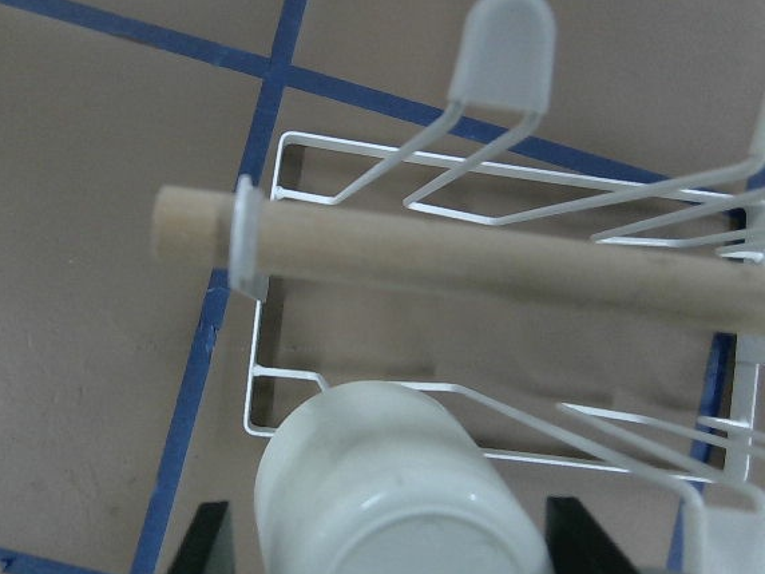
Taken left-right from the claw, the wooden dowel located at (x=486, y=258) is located 1.4 cm to the right.
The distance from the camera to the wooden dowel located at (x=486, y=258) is 10.7 cm.
